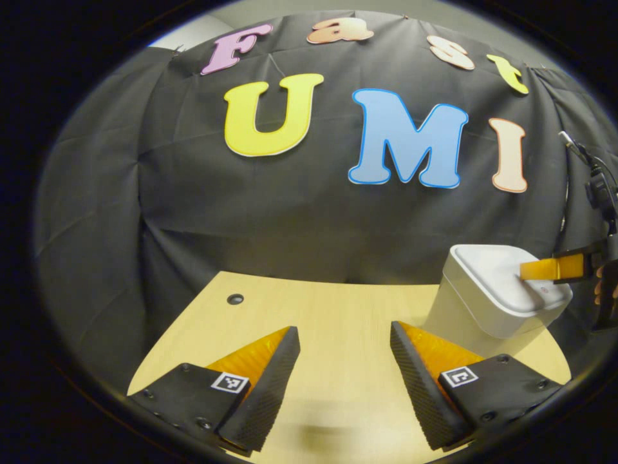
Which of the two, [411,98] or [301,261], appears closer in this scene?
[411,98]

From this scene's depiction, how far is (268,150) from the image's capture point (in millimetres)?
529

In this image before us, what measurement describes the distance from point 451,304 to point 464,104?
2.083 feet

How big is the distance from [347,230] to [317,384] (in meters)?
0.458

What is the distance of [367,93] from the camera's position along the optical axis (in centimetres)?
42.6

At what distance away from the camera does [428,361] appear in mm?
73

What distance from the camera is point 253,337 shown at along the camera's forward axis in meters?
0.435

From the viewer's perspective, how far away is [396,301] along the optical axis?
544 mm

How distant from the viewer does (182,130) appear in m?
0.547

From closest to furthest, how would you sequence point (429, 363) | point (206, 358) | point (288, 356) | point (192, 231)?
point (429, 363)
point (288, 356)
point (206, 358)
point (192, 231)

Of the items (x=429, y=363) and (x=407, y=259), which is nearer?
(x=429, y=363)

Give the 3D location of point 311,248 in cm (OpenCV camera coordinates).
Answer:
(0.8, 5.6, 62.0)

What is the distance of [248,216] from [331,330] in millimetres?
436

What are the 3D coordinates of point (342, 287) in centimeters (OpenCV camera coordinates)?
(10.7, 20.4, 64.1)

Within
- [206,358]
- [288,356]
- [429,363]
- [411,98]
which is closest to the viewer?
[429,363]

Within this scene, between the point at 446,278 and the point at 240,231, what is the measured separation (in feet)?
1.915

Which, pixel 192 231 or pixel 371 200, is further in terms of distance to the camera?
pixel 192 231

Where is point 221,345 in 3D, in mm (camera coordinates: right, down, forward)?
(-225, 305, 397)

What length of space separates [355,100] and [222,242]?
648mm

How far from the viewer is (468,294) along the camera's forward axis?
21.3 centimetres

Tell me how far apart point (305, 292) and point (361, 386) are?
37.3cm

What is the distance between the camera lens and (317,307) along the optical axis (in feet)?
1.795

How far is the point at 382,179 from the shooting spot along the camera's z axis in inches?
19.84
